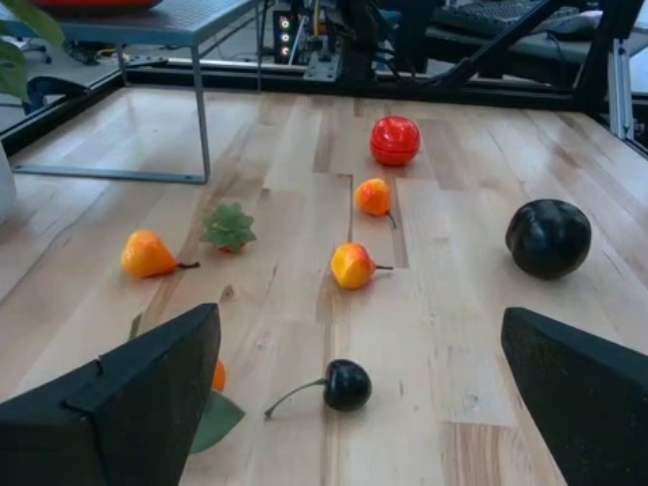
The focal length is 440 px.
Q: depth of the point at 456,153
(Unit: inches) Digits only.
A: 20.0
Q: What's the depth to the point at 169,150, in inches? Digits only.
A: 19.0
Q: How far is the point at 182,284 from where the picture was taken, in inches? Digits only.
A: 11.8
Q: the depth at the point at 242,228, in inches? Digits only.
A: 13.3
